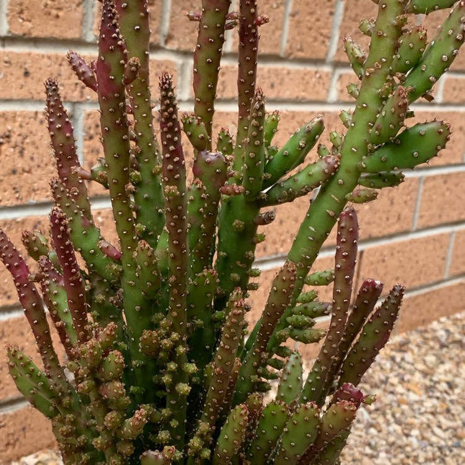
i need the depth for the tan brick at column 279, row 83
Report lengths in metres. Maybe 1.524 metres.
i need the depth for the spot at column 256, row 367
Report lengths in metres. Maybe 0.938 metres.
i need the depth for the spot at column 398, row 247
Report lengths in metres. Maybe 1.866 metres.
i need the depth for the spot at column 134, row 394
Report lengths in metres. Maybe 0.916 metres.
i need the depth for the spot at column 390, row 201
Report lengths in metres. Maybe 1.790 metres.
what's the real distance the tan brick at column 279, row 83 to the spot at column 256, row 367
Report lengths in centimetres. About 70.9 centimetres, straight-line.
